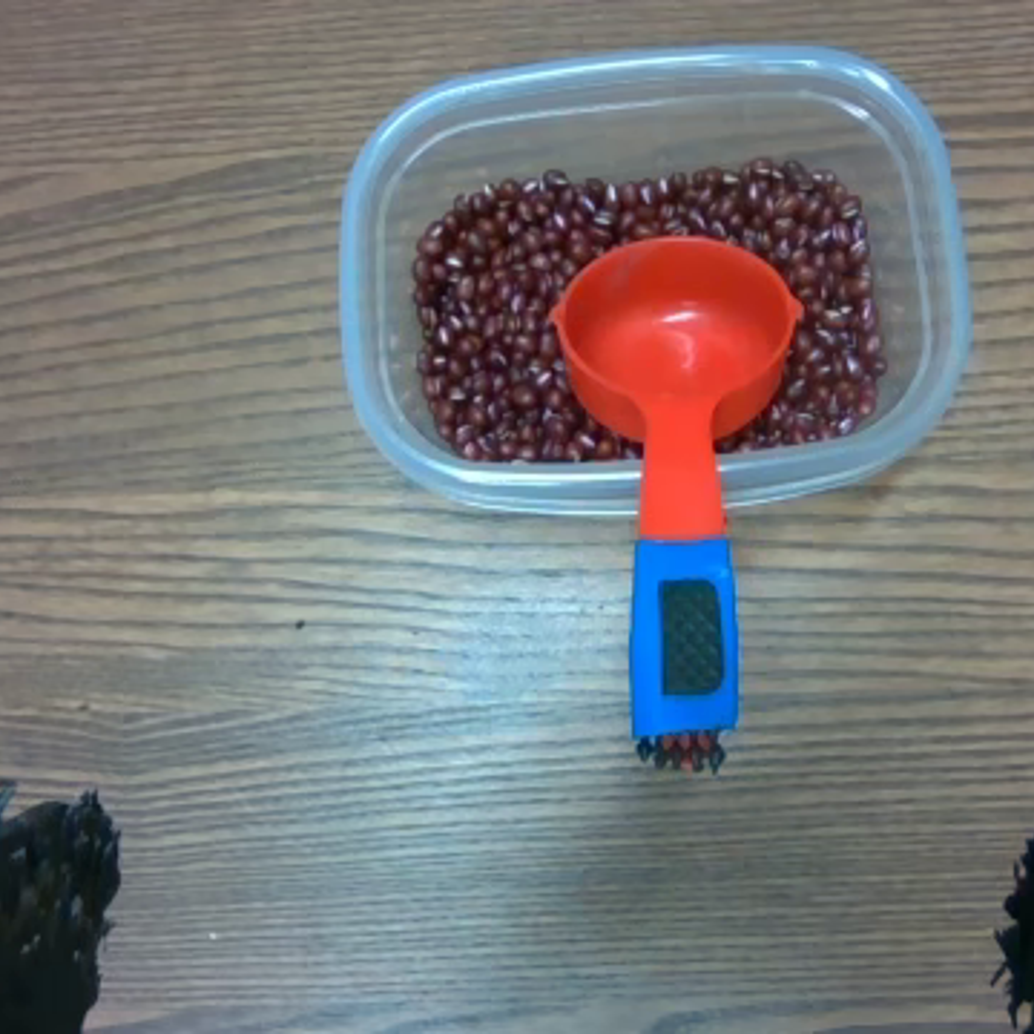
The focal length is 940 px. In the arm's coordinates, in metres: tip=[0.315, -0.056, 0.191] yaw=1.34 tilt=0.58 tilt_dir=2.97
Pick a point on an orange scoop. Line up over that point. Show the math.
Orange scoop: at (676, 314)
Where the gripper would land: (603, 719)
Offset right in the picture ≈ 0.023 m
Offset up in the picture ≈ 0.122 m
Picture right, in the arm's axes = (cos(yaw), sin(yaw)) = (cos(1.34), sin(1.34)) = (0.229, 0.973)
Picture up, in the arm's axes = (-sin(yaw), cos(yaw)) = (-0.973, 0.229)
Move = offset right × picture right + offset up × picture up = 0.023 × (0.229, 0.973) + 0.122 × (-0.973, 0.229) = (-0.113, 0.050) m
Goal = tip + move = (0.315, -0.056) + (-0.113, 0.050) = (0.202, -0.006) m
Length of the move = √((-0.113)² + 0.050²) = 0.124 m
Lined up before the move (within 0.02 m)? 0.124 ≥ 0.02, so no
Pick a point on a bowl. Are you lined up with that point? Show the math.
Bowl: at (650, 113)
Where the gripper would land: (603, 719)
Offset right in the picture ≈ 0.014 m
Offset up in the picture ≈ 0.167 m
Picture right, in the arm's axes = (cos(yaw), sin(yaw)) = (cos(1.34), sin(1.34)) = (0.229, 0.973)
Picture up, in the arm's axes = (-sin(yaw), cos(yaw)) = (-0.973, 0.229)
Move = offset right × picture right + offset up × picture up = 0.014 × (0.229, 0.973) + 0.167 × (-0.973, 0.229) = (-0.159, 0.052) m
Goal = tip + move = (0.315, -0.056) + (-0.159, 0.052) = (0.156, -0.004) m
Length of the move = √((-0.159)² + 0.052²) = 0.167 m
Lined up (within 0.02 m)? 0.167 ≥ 0.02, so no
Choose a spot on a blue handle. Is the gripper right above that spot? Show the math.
Blue handle: at (682, 641)
Where the gripper would land: (603, 719)
Offset right in the picture ≈ 0.018 m
Offset up in the picture ≈ 0.023 m
Picture right, in the arm's axes = (cos(yaw), sin(yaw)) = (cos(1.34), sin(1.34)) = (0.229, 0.973)
Picture up, in the arm's axes = (-sin(yaw), cos(yaw)) = (-0.973, 0.229)
Move = offset right × picture right + offset up × picture up = 0.018 × (0.229, 0.973) + 0.023 × (-0.973, 0.229) = (-0.018, 0.023) m
Goal = tip + move = (0.315, -0.056) + (-0.018, 0.023) = (0.297, -0.033) m
Length of the move = √((-0.018)² + 0.023²) = 0.029 m
Lined up (within 0.02 m)? 0.029 ≥ 0.02, so no
